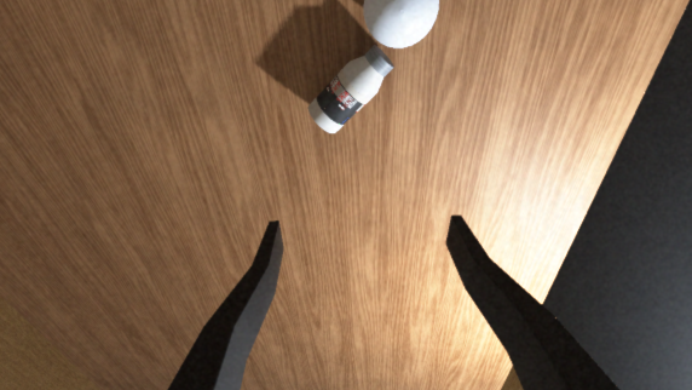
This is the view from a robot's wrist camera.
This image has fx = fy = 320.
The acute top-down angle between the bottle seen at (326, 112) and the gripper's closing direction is 46°.
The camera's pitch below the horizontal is 54°.
